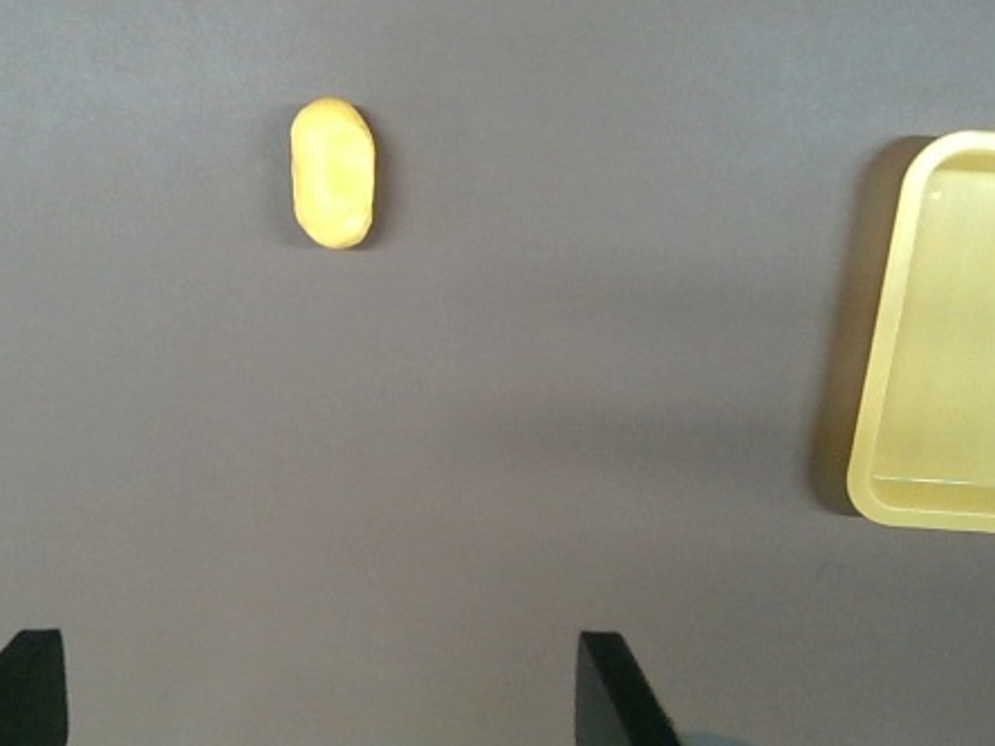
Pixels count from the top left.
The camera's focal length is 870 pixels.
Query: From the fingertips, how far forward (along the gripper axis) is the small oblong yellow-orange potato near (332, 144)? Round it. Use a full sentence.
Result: To be level with the small oblong yellow-orange potato near (332, 144), the gripper must still advance 38 centimeters.
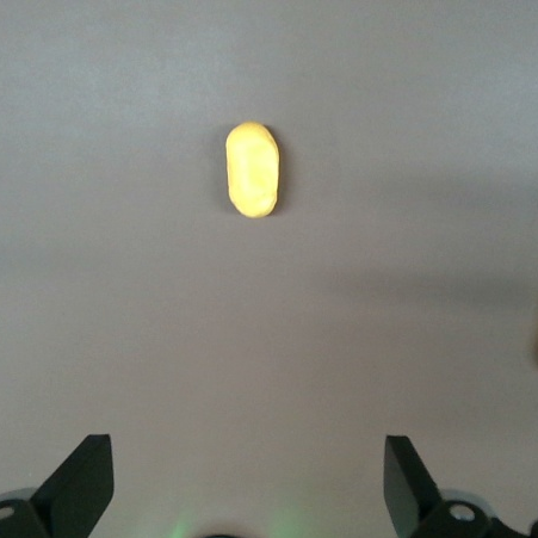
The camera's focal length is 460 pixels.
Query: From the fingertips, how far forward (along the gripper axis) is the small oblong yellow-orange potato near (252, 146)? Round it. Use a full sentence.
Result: To be level with the small oblong yellow-orange potato near (252, 146), the gripper must still advance 30 centimeters.
